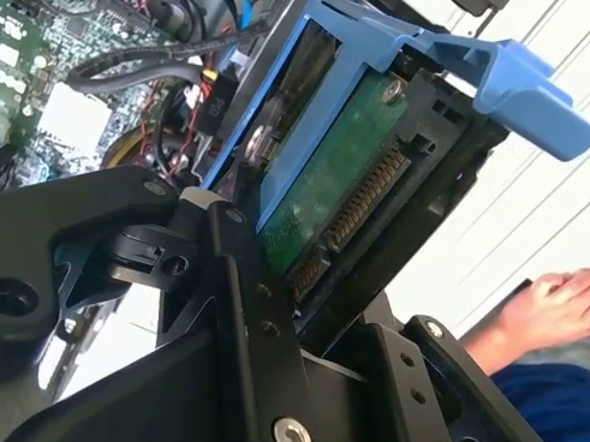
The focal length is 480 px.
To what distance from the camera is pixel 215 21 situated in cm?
33.9

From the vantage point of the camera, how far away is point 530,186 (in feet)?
1.42

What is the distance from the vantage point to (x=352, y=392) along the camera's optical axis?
0.09 metres

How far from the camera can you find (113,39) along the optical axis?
33.3 centimetres

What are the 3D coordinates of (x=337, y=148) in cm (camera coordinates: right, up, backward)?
(1.0, 1.7, -11.5)

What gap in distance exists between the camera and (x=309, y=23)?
0.548 feet

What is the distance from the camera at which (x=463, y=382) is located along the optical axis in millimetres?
108

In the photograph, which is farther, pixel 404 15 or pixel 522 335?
pixel 522 335

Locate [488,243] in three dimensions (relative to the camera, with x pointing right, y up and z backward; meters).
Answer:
(0.182, -0.021, -0.463)

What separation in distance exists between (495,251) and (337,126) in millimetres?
398

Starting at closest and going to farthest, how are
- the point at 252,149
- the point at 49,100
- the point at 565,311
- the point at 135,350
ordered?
the point at 252,149
the point at 135,350
the point at 49,100
the point at 565,311

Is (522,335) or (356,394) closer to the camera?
(356,394)

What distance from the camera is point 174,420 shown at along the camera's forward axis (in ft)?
0.22

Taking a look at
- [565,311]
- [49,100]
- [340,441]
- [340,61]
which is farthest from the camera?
[565,311]

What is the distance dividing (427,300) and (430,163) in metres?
0.42

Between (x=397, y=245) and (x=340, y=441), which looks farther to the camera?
(x=397, y=245)

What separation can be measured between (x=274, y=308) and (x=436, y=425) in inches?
1.39

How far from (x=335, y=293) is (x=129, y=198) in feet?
0.16

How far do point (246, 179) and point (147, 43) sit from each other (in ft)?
0.78

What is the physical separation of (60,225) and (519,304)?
2.142ft

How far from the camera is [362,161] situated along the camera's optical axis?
0.342 feet

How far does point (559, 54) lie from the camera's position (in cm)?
37.4

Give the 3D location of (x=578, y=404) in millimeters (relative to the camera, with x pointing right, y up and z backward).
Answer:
(432, -280, -750)
